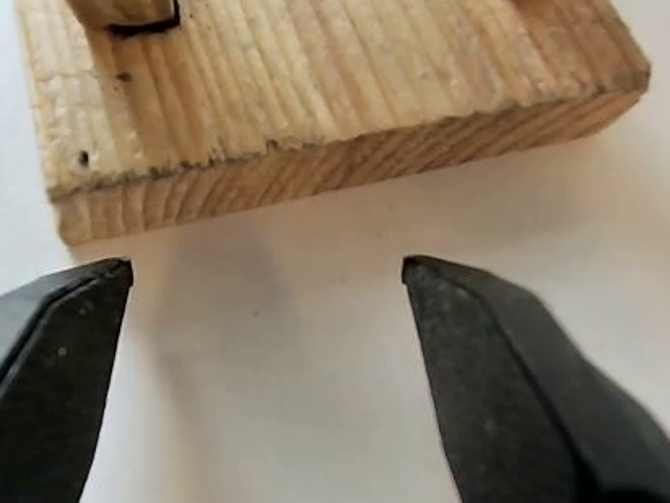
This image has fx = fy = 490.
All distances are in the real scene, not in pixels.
Query: How far are the point at column 77, row 69 and the point at column 82, row 337 from each other?
Result: 54 millimeters
Query: How far off is the point at column 194, row 194 from the point at column 269, row 430?
Result: 52 millimeters
Query: Find the distance between the point at column 534, row 231 and the point at column 189, row 10.
Result: 99 millimeters
Query: Which of the point at column 194, row 194 and the point at column 59, row 301 is at the front, depth-wise?
Result: The point at column 59, row 301
Query: Depth estimate for the point at column 82, row 337, please.
Result: 75 millimeters
